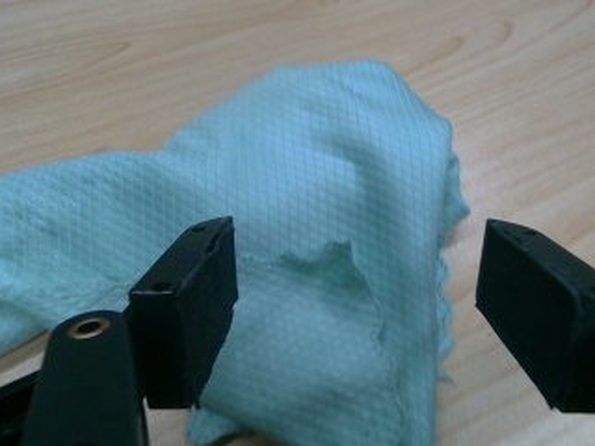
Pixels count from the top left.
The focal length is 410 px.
Find the distance between the cloth @ [315, 186] and the camera. Give it in centimeters. Return JSON. -> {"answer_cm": 13.7}
What depth does the camera see the point at [54, 54] at, in centimeters? Return JSON. -> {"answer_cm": 19.0}
camera to the point at [194, 381] distance pls
Give it in centimeters. Return JSON. -> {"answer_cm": 7.2}
Nearer to camera: the point at [6, 95], or the point at [555, 393]? Return JSON. -> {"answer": "point at [555, 393]"}
Figure out whether the point at [205, 350] or the point at [532, 90] is nearer the camera. Return JSON. -> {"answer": "point at [205, 350]"}
what is distance of the point at [177, 355] to the camera
Give it in centimeters. Return JSON. -> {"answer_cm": 6.8}
